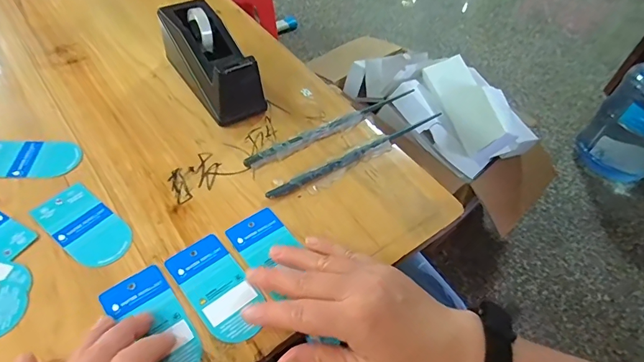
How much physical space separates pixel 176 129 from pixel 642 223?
1599 millimetres

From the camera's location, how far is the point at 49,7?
0.569 metres

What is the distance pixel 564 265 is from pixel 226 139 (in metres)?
1.198

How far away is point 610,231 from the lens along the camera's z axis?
1.342 m

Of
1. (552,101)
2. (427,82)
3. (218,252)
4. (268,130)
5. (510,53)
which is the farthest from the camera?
(510,53)

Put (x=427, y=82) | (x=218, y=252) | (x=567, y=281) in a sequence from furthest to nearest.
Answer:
(x=567, y=281), (x=427, y=82), (x=218, y=252)

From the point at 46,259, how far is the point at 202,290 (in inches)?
5.17

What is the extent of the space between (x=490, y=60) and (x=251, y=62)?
1850 millimetres

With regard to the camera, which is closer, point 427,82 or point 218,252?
point 218,252

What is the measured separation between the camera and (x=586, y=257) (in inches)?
49.64

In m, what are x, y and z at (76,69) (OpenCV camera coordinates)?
(-0.293, -0.132, 0.481)

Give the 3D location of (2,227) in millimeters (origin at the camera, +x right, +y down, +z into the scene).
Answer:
(-270, 40, 341)

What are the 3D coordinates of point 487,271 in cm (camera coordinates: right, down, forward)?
(48.3, 26.4, 117.5)

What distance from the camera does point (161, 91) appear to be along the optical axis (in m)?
0.466

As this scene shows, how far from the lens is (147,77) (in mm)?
484

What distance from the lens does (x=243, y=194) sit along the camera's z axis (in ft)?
1.257

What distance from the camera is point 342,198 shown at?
386 millimetres

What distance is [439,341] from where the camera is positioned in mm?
280

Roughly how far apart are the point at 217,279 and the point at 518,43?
2.250 metres

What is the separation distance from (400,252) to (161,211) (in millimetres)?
217

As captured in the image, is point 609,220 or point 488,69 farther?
point 488,69

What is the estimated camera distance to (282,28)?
191.2cm

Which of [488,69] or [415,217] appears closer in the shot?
[415,217]
